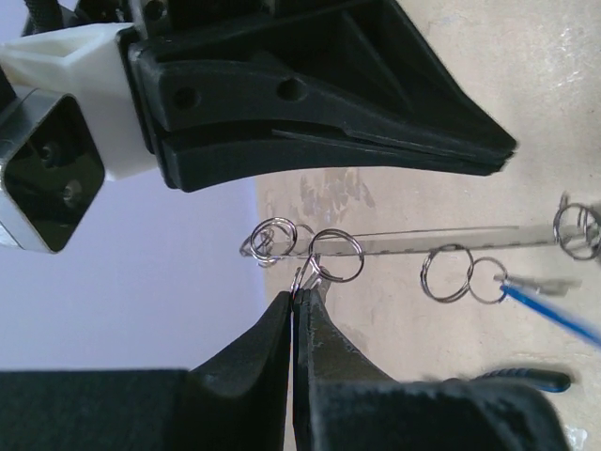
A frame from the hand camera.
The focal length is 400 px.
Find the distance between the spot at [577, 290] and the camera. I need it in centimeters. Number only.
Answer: 25.4
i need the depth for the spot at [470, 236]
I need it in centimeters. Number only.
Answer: 33.0
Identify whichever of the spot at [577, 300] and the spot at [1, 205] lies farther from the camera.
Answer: spot at [577, 300]
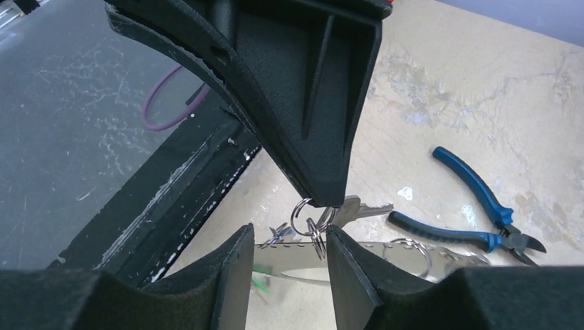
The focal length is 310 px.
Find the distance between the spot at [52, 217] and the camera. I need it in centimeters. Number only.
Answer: 36.6
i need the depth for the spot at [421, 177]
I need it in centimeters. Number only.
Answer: 36.4
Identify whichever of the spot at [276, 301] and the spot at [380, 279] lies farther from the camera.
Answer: spot at [276, 301]
